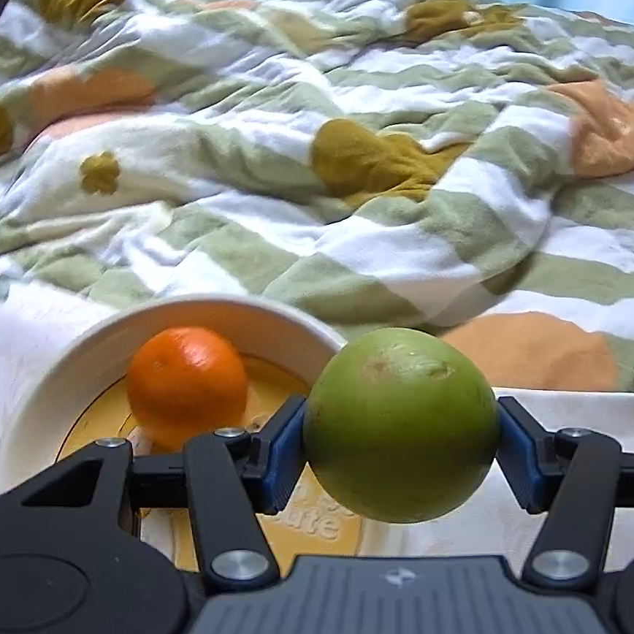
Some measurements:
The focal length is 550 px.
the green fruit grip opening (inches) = 2
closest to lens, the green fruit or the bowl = green fruit
